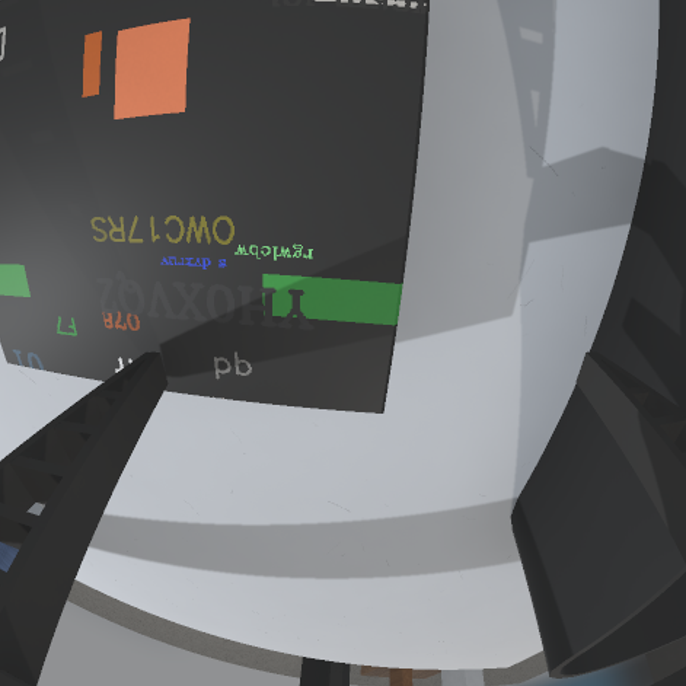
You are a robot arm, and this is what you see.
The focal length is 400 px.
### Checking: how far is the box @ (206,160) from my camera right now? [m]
about 0.070 metres

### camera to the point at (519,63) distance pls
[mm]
about 83 millimetres

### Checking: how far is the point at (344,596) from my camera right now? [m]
about 0.217 metres

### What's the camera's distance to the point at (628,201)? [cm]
about 9.9 centimetres

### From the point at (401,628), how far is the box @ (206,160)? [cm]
about 31.6 centimetres

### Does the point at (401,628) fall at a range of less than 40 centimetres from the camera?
yes

